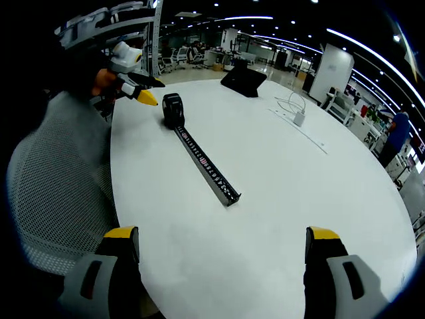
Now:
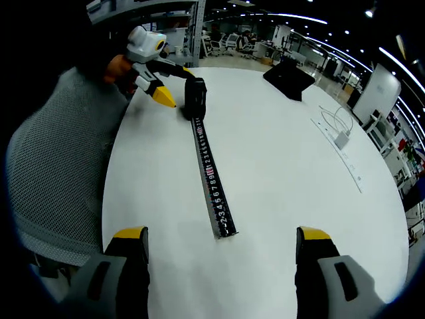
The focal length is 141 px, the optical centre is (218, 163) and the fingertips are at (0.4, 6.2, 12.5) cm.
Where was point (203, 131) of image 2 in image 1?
[188, 135]
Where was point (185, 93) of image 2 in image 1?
[163, 107]
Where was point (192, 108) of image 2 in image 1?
[173, 120]
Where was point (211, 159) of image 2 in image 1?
[202, 153]
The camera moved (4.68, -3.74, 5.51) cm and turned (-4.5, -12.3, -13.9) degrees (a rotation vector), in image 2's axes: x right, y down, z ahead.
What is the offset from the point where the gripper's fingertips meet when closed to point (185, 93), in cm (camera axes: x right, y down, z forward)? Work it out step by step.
In image 1: (163, 107)
Lens distortion: large, but it has little effect on this depth
Without the rotation = (163, 107) rotated by (4.5, 12.3, 13.9) degrees = (210, 89)
Parallax in x = 210 − 185 = 25 px
Pixels from centre = 210 − 218 = -8 px
Depth = (focal length × move right − pixels from centre × move ahead) / parallax = (141 × 4.68 − (-8) × 5.51) / 25 = (659.88 − (-44.08)) / 25 = 703.96 / 25 = 28.2 cm
Right of the camera ≈ -7.3 cm
Down from the camera ≈ -15.7 cm
Offset = (right, down, depth) − fingertips = (-7.3, -15.7, 28.2) − (0.4, 6.2, 12.5) = (-7.7, -21.9, 15.7) cm
Between the fingers? no
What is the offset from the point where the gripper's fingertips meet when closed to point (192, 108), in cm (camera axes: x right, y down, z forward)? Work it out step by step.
In image 1: (173, 120)
Lens distortion: small
Without the rotation = (173, 120) rotated by (4.5, 12.3, 13.9) degrees = (216, 103)
Parallax in x = 216 − 192 = 24 px
Pixels from centre = 216 − 218 = -2 px
Depth = (focal length × move right − pixels from centre × move ahead) / parallax = (141 × 4.68 − (-2) × 5.51) / 24 = (659.88 − (-11.02)) / 24 = 670.9 / 24 = 28.0 cm
Right of the camera ≈ -5.4 cm
Down from the camera ≈ -11.6 cm
Offset = (right, down, depth) − fingertips = (-5.4, -11.6, 28.0) − (0.4, 6.2, 12.5) = (-5.8, -17.8, 15.5) cm
Between the fingers? no
